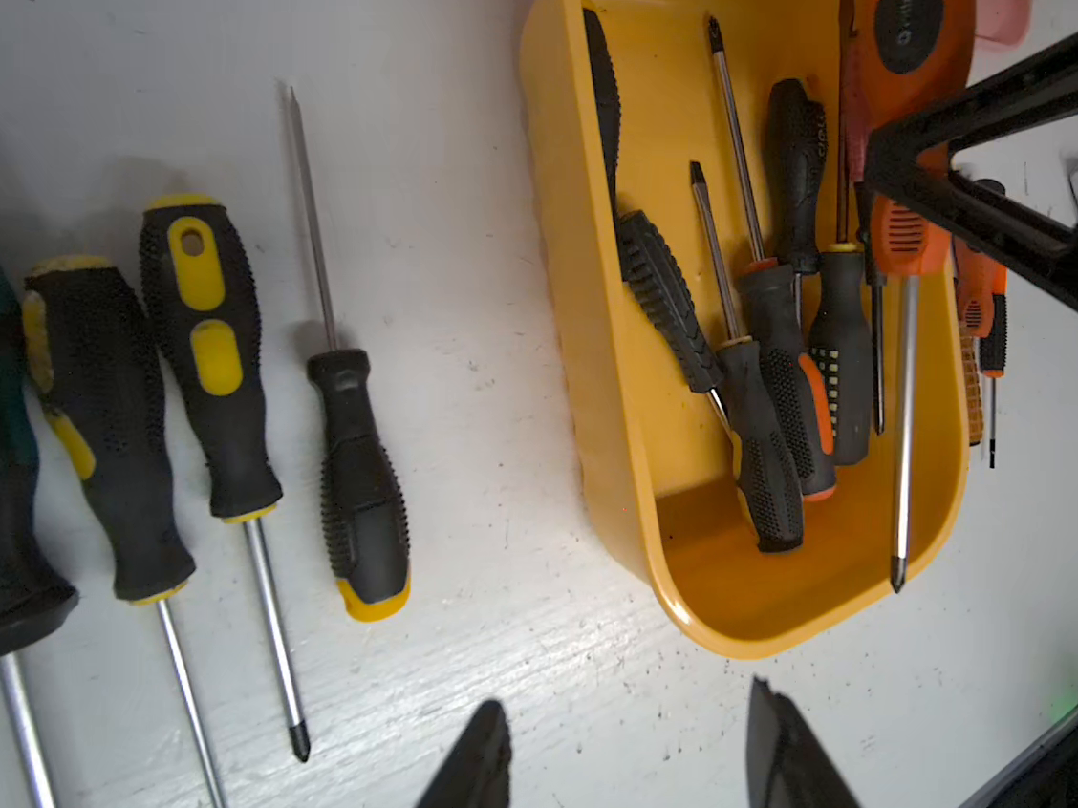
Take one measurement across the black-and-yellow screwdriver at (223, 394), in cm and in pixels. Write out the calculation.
Real size ~ 15.3 cm
Opposite edges: (175, 196), (310, 749)
Size in the image = sqrt((310 - 175)**2 + (749 - 196)**2) = 569 px
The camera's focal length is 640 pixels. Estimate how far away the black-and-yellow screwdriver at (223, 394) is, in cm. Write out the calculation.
Distance from the camera = focal length * real size / size in the image = 640 * 15.3 / 569 = 17.2 cm
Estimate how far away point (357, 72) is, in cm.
20.8
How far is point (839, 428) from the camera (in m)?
0.282
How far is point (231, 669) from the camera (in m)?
0.187
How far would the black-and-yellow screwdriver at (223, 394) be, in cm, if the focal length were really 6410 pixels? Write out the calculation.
Distance from the camera = focal length * real size / size in the image = 6410 * 15.3 / 569 = 172.4 cm
